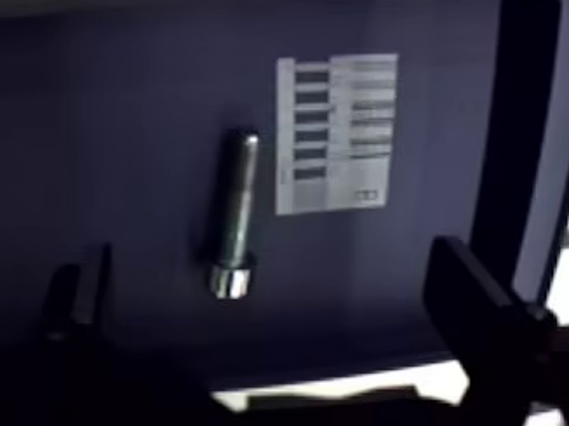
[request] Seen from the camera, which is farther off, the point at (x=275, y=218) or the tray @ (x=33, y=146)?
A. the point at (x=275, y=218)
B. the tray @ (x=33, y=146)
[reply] A
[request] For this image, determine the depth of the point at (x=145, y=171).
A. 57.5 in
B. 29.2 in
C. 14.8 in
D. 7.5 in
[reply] D
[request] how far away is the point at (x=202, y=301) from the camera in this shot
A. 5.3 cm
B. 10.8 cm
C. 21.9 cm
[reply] C
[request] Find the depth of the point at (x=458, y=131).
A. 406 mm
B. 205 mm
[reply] B
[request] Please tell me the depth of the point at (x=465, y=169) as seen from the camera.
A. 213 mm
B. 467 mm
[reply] A
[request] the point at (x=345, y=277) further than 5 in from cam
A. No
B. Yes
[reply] B
